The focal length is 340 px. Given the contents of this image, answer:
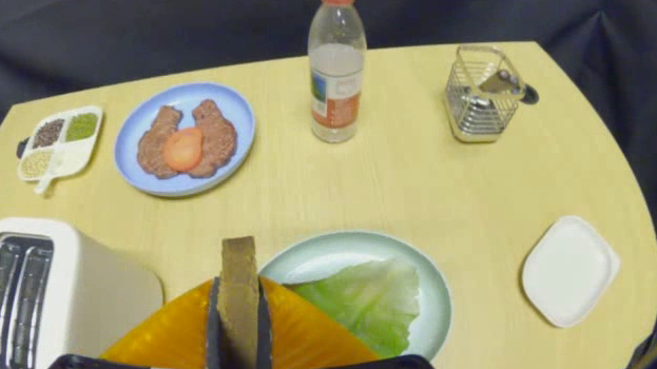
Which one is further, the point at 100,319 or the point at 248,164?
the point at 248,164

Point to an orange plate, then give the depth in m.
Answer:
(182, 338), 0.091 m

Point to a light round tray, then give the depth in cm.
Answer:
(341, 252), 35.4 cm

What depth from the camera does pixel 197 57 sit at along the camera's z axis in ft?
2.060

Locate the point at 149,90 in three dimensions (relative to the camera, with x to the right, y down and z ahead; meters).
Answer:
(-0.306, -0.183, 0.505)

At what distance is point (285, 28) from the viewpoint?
619mm

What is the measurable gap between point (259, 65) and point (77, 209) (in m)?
0.409

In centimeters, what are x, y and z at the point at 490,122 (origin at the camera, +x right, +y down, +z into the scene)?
(23.4, -8.6, 43.4)

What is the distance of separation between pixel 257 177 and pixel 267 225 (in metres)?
0.077

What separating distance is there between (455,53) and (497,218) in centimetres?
38.6

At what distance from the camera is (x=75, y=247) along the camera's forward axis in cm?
18.4

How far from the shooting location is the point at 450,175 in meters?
0.428

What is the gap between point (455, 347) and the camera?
0.297m

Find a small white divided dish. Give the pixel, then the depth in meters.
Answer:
(62, 142), 0.410 meters

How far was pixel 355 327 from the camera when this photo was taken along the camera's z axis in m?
0.292

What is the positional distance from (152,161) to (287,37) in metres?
0.422

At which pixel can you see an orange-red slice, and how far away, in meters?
(184,149), 0.405 meters

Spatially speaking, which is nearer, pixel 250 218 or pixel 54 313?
pixel 54 313

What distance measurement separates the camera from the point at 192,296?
0.397ft

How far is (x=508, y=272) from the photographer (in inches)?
13.53

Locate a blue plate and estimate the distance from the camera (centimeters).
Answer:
(235, 112), 46.3 centimeters

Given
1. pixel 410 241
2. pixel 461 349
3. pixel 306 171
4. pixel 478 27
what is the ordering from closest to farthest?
pixel 461 349 → pixel 410 241 → pixel 306 171 → pixel 478 27
